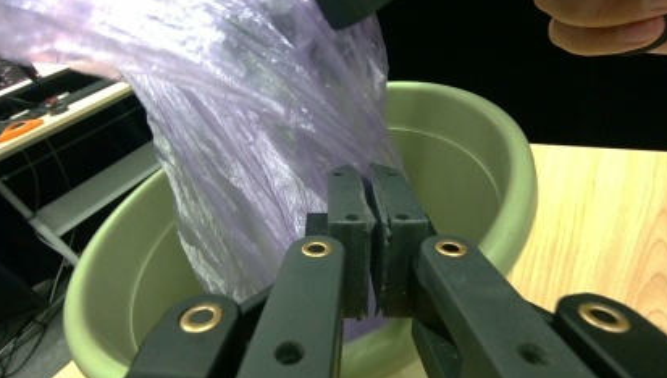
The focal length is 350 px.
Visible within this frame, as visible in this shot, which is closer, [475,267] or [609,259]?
[475,267]

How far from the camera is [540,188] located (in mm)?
392

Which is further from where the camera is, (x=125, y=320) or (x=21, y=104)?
(x=21, y=104)

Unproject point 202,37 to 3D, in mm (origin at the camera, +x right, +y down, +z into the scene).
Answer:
(-47, -54, 126)

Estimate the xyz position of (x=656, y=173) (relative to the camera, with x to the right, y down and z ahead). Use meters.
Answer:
(0.334, -0.016, 0.359)

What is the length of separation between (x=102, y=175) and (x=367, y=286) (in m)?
2.02

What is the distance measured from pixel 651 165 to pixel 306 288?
1.514ft

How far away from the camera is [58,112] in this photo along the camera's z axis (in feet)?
4.28

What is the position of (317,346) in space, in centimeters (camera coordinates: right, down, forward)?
(-0.2, 2.3, 5.1)

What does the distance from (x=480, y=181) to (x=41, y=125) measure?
1.55 metres

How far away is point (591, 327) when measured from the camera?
2.16 inches

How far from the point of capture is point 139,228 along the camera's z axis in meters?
0.21

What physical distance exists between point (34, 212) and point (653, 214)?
6.659 ft

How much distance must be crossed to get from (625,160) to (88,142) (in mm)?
2070

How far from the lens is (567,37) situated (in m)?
0.15

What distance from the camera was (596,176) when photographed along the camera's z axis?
379 millimetres

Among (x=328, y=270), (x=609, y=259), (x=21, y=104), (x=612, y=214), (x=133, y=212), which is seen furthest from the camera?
(x=21, y=104)

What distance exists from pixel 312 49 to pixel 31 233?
199.7 cm

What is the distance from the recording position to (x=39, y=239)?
1595 mm

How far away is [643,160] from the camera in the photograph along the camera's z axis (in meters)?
0.38

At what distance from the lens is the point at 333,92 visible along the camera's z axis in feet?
0.39

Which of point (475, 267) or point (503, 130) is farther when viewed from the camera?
point (503, 130)

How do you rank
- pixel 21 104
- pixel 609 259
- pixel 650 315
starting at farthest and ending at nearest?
pixel 21 104 → pixel 609 259 → pixel 650 315
